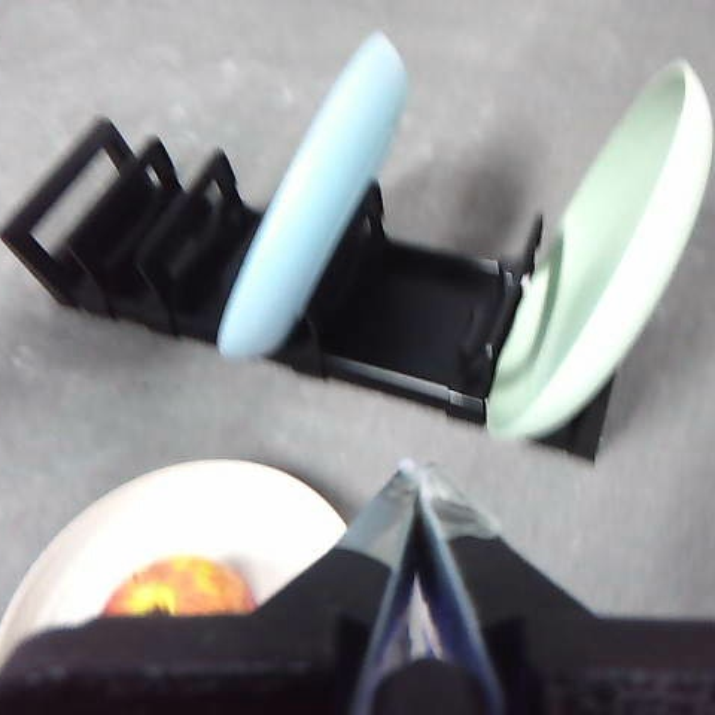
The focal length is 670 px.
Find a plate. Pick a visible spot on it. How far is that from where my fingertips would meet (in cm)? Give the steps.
Where the fingertips would meet: pixel (417, 485), depth ≈ 13.4 cm
Plate: pixel (155, 520), depth ≈ 39.2 cm
Forward = object depth - fingertip depth = 39.2 - 13.4 = 25.8 cm
Right of the fingertips ≈ -15.2 cm
Down from the fingertips ≈ 7.0 cm
Straight-line distance = √(forward² + right² + down²) = √(25.8² + (-15.2)² + 7.0²) = 30.8 cm
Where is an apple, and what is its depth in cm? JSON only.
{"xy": [179, 587], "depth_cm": 31.1}
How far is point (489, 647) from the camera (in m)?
0.07
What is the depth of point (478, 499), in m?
0.39
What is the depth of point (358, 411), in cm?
42.8
